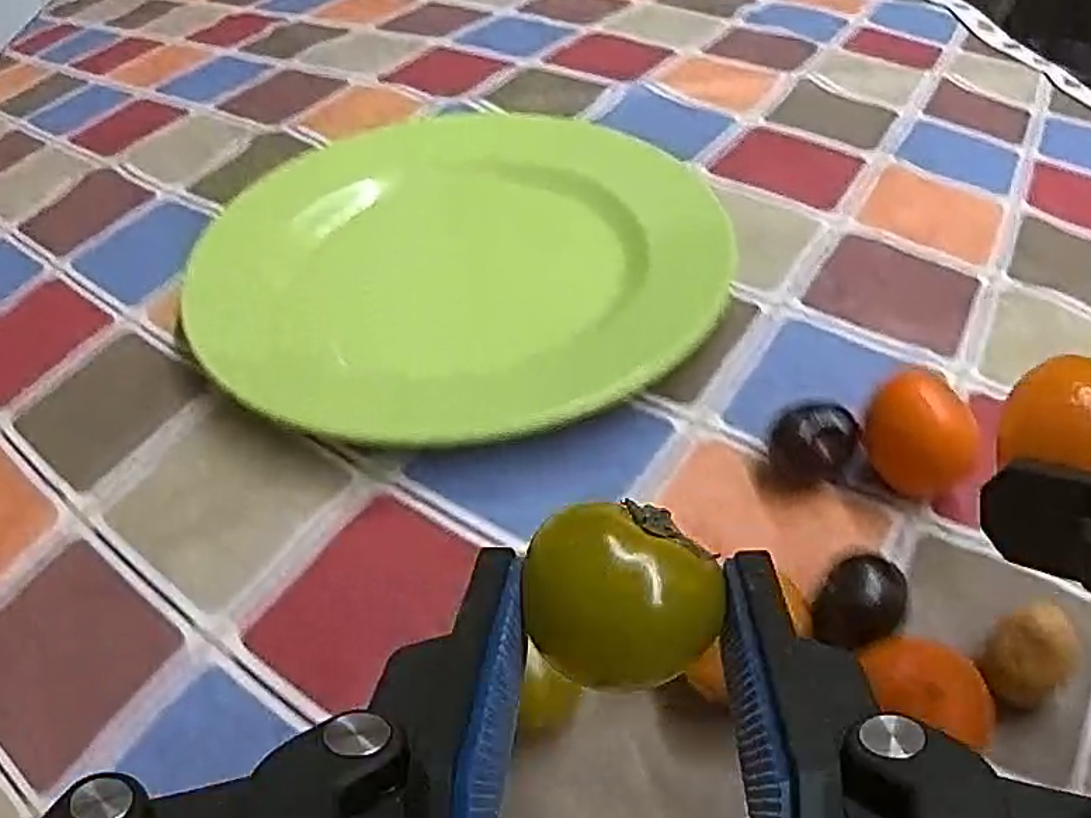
Someone meant to say 'the right one' of the small orange fruit @ (1072, 411) and the green fruit @ (619, 602), as the camera sees them, but said 'the left one' by mistake. Which did they intend, the small orange fruit @ (1072, 411) or the green fruit @ (619, 602)? The small orange fruit
In a photo editor, should I drag the small orange fruit @ (1072, 411) left or right to bring it horizontally closer to the green fruit @ (619, 602)? Left
